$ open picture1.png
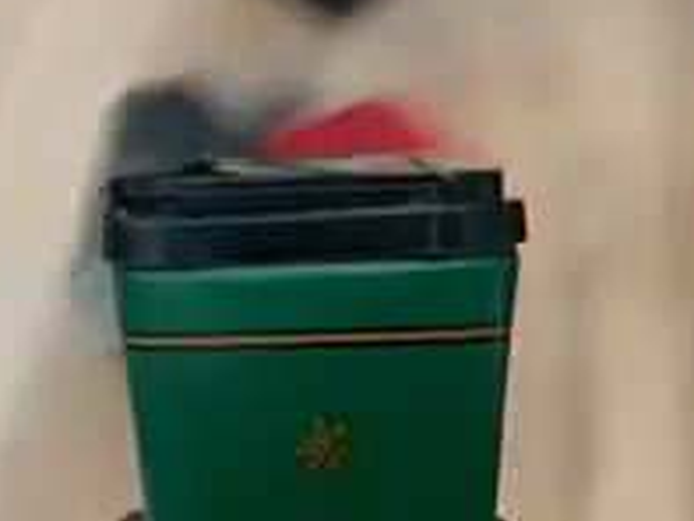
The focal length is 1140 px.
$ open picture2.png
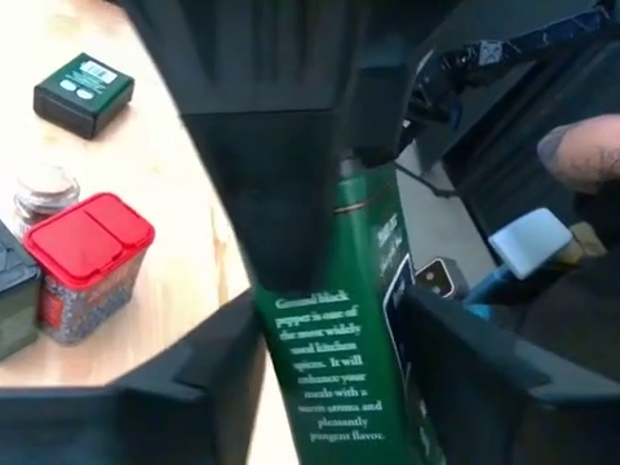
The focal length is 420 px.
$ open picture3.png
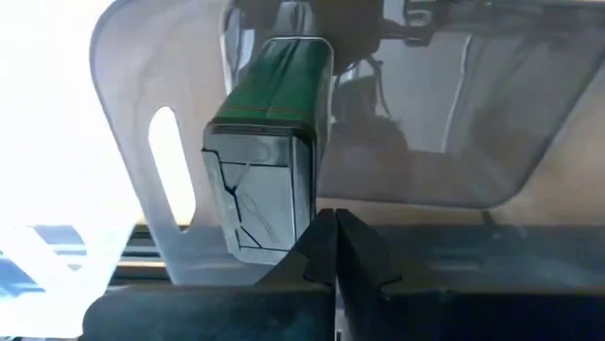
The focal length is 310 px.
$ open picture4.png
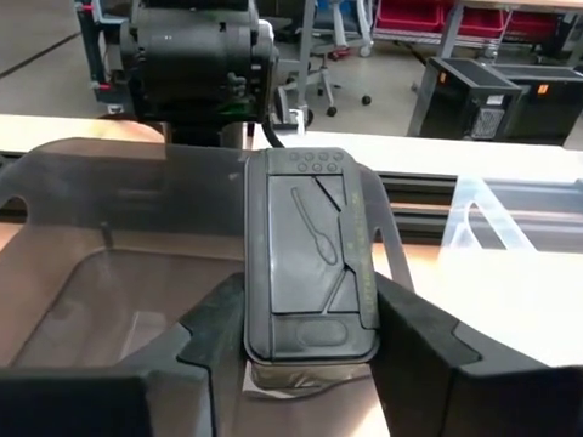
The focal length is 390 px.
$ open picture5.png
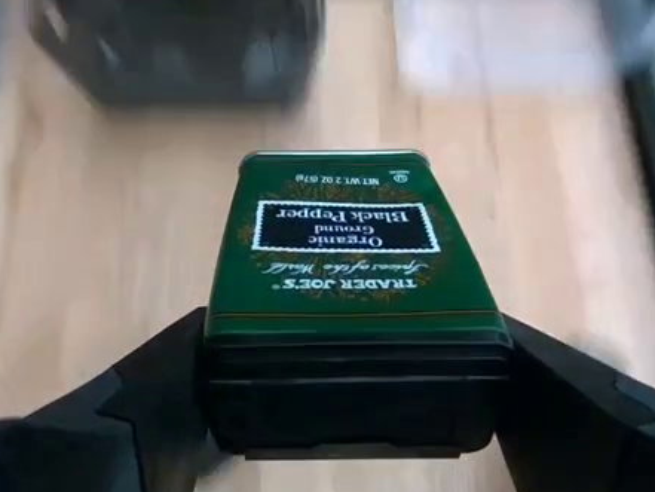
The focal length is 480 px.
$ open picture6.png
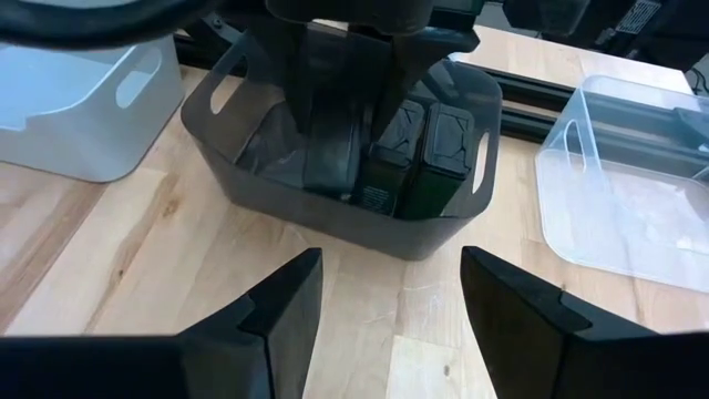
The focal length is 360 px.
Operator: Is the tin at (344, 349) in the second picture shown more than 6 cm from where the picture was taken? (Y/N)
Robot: Y
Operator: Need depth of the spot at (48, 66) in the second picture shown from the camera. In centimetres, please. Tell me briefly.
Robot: Around 41.9 cm.
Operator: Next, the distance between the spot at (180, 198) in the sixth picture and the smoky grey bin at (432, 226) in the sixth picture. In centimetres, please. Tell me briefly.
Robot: My estimate is 19.2 cm.
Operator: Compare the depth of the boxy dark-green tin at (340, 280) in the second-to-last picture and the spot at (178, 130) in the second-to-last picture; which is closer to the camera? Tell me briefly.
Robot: Should be the boxy dark-green tin at (340, 280) in the second-to-last picture.
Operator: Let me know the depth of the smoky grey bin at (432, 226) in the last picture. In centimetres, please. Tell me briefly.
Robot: I'd say 21.6 cm.
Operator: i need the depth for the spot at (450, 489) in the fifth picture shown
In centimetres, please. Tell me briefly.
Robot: Roughly 31.3 cm from the viewpoint.
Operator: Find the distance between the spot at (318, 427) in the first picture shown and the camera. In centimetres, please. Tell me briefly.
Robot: It's roughly 8.2 cm from the lens.
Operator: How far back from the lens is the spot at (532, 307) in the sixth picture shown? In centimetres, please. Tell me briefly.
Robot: Close to 6.9 cm.
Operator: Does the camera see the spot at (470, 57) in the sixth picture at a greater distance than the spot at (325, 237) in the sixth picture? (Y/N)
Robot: Y
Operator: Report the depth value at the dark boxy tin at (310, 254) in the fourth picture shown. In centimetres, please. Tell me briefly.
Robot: About 9.6 cm.
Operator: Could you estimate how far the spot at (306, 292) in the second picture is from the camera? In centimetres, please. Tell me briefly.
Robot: 8.2 cm or so.
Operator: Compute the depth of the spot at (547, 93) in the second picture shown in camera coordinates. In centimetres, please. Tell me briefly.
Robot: I'd say 203.2 cm.
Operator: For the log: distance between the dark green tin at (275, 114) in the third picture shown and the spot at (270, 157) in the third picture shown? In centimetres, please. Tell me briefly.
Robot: That's roughly 1.2 cm.
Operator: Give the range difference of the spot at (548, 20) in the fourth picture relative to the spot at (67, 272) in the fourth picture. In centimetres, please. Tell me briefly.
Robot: About 352.0 cm further away.
